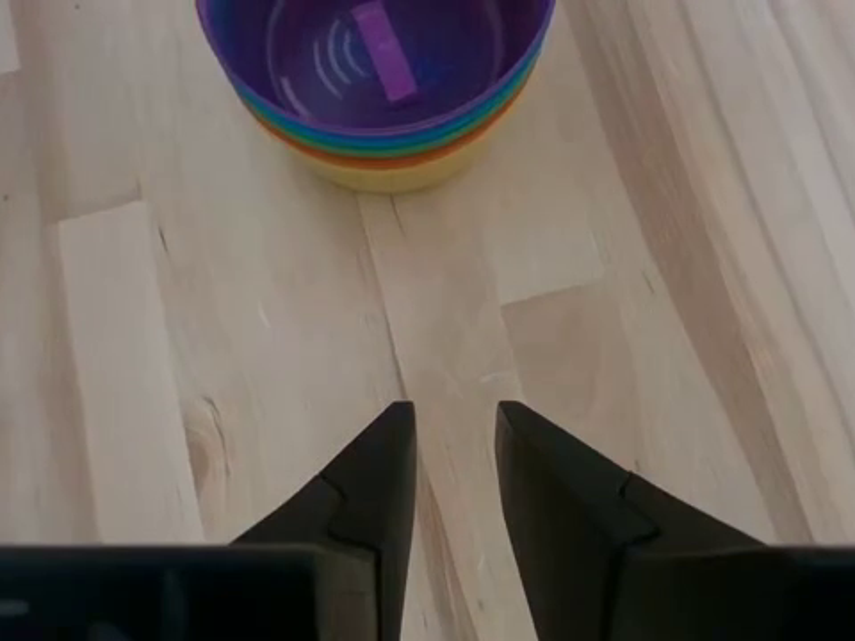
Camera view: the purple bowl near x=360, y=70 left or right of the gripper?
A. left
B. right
A. left
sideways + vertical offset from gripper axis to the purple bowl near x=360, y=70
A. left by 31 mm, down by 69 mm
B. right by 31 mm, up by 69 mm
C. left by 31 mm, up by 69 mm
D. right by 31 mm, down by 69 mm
C. left by 31 mm, up by 69 mm
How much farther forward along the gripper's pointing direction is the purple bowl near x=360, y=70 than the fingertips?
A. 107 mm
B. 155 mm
B. 155 mm
